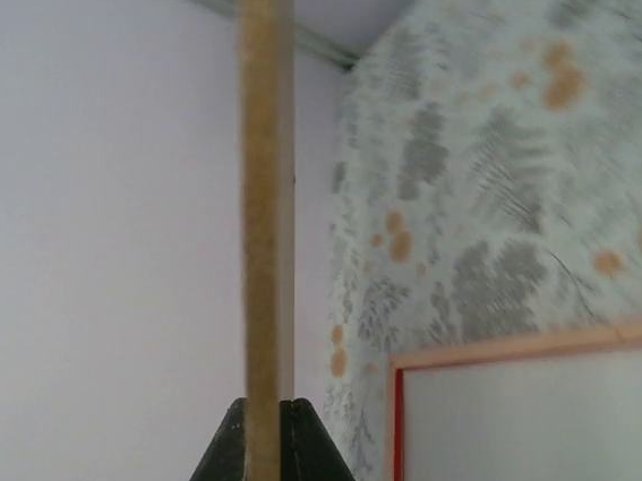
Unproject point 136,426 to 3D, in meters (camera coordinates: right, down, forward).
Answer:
(-0.211, 0.213, 0.534)

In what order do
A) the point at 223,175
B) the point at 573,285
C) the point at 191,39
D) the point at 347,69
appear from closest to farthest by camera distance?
the point at 573,285 → the point at 223,175 → the point at 191,39 → the point at 347,69

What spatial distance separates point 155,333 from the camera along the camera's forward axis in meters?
0.58

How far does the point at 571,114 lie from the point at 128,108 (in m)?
0.53

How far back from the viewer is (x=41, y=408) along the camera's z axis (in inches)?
19.04

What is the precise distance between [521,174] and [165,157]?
442 millimetres

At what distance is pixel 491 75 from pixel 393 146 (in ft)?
0.54

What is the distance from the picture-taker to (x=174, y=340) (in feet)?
1.94

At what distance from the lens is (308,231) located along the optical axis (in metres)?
0.76

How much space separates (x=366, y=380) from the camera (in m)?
0.61

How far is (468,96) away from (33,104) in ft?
1.73

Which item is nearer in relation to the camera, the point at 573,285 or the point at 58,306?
the point at 573,285

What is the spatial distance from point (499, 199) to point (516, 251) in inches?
2.39

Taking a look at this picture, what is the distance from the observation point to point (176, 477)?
54.1cm

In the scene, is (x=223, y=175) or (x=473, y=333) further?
(x=223, y=175)

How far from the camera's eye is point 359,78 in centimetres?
83.3

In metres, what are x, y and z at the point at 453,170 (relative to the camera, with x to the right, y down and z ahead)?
(0.147, -0.079, 0.575)

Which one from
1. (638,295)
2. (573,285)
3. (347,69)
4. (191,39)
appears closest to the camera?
(638,295)

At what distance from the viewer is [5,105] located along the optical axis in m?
0.56

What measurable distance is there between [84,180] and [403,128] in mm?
424

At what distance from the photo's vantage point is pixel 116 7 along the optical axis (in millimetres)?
694

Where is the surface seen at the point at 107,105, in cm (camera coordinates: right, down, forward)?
(-29.1, -18.3, 63.7)

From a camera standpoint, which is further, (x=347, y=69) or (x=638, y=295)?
(x=347, y=69)
